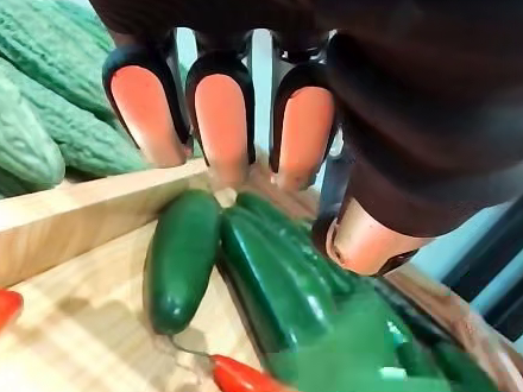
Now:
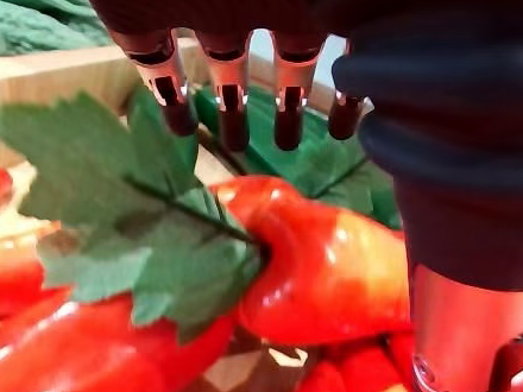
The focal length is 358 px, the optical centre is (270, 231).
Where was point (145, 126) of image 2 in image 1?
moved
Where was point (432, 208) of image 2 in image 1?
on the gripper
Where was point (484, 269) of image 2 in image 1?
on the gripper
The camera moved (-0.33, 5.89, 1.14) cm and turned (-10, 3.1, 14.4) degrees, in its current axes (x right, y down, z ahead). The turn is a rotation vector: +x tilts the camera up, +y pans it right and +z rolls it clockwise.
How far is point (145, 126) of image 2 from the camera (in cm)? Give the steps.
Match in image 1: it moved, so can't triangulate
Depth ~ 10.6 cm
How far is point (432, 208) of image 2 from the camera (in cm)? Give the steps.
Match in image 1: it moves with the camera, so can't triangulate
Depth ~ 6.4 cm
